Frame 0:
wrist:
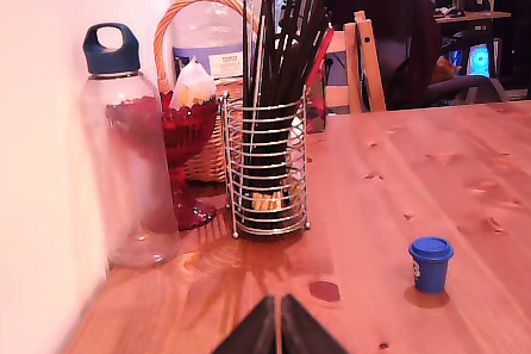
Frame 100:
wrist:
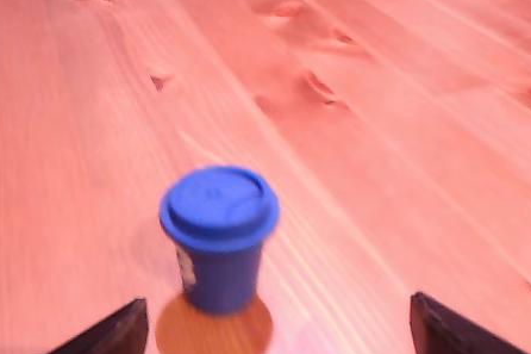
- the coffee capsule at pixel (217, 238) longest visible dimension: 4.7 cm.
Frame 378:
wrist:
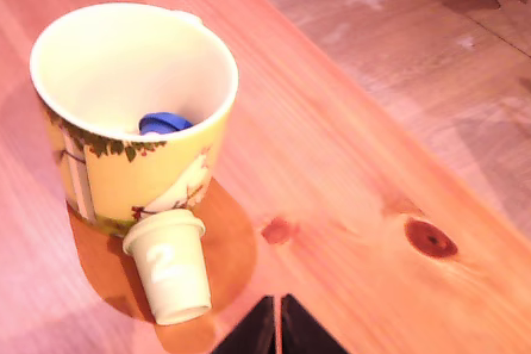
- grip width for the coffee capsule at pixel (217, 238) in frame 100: 3.3 cm.
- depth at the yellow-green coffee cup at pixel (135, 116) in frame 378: 28.0 cm.
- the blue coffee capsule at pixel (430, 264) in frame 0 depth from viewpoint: 48.9 cm.
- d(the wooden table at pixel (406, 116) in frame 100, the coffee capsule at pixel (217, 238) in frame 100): 17.0 cm.
